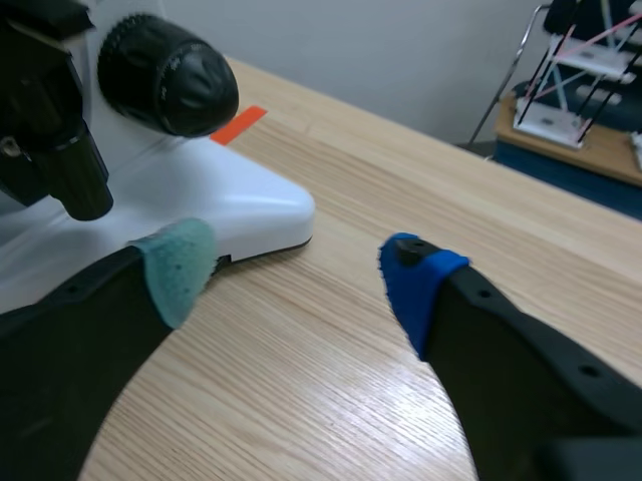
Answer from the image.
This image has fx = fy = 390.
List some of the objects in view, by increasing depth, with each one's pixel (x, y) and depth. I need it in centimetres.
1. white microscope: [109, 109]; 20.9 cm
2. orange tape strip: [244, 120]; 40.1 cm

